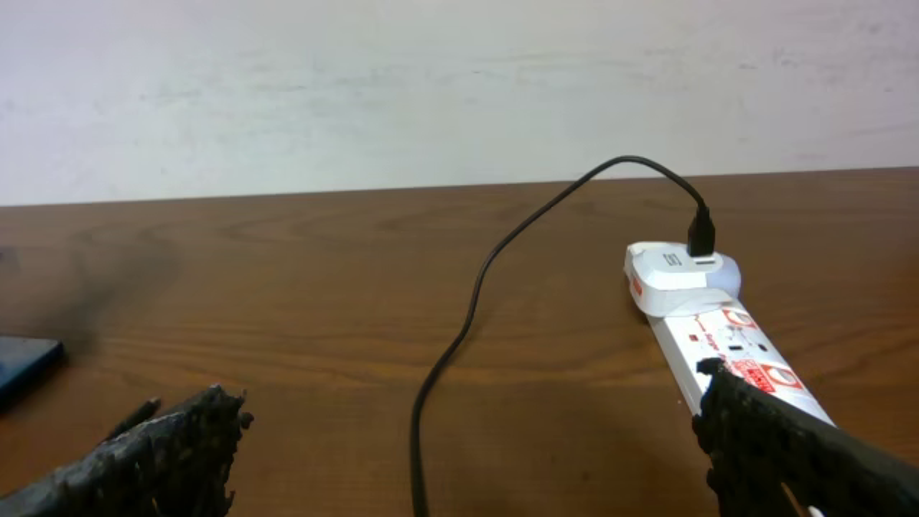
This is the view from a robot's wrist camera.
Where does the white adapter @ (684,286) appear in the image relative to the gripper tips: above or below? above
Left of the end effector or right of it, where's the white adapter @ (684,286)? right
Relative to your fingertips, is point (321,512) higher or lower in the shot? lower
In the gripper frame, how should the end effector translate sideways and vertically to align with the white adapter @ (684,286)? 15.6 cm to the right and 8.1 cm down
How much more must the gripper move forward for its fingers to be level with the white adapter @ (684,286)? 21.2 cm
